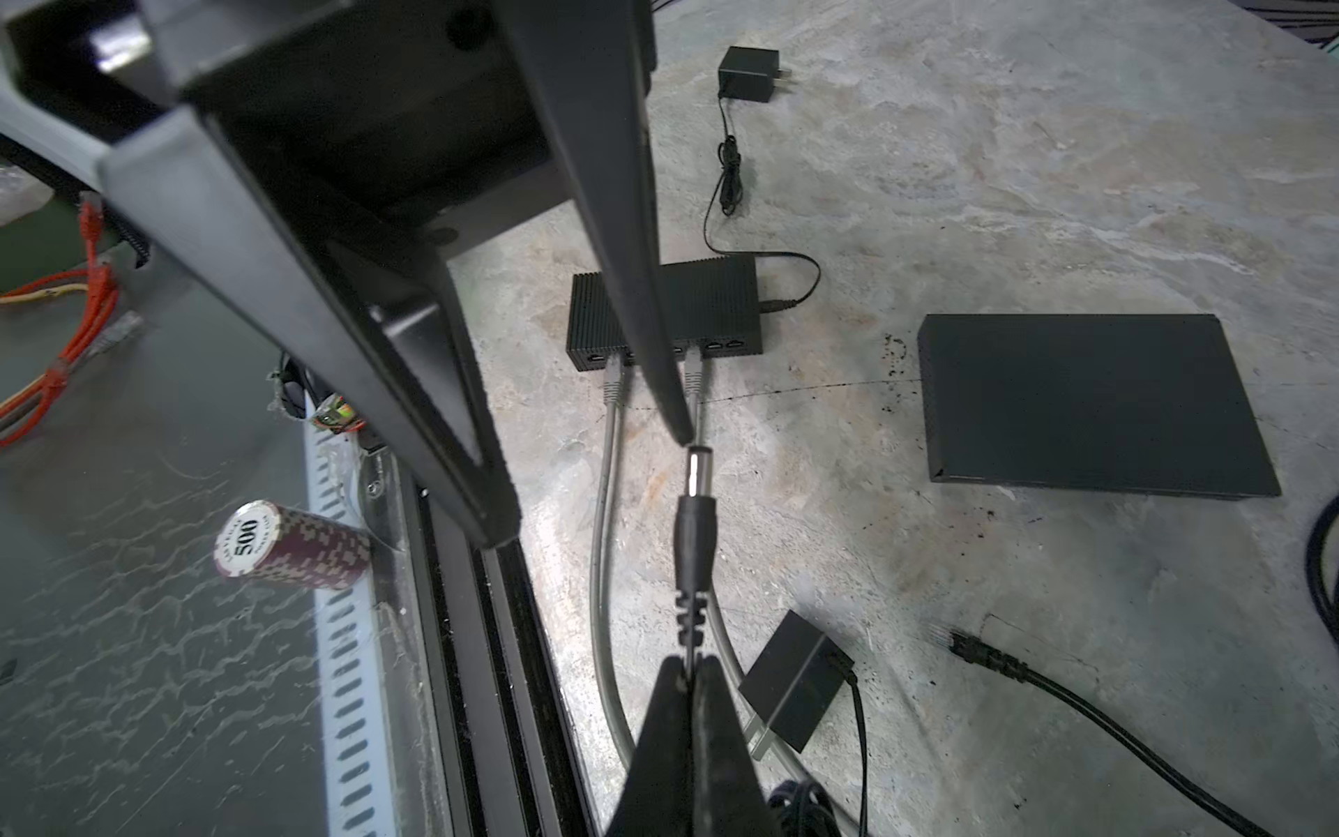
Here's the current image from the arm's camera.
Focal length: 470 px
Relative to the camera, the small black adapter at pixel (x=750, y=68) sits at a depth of 43 cm.
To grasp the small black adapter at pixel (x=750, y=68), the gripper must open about 6 cm.
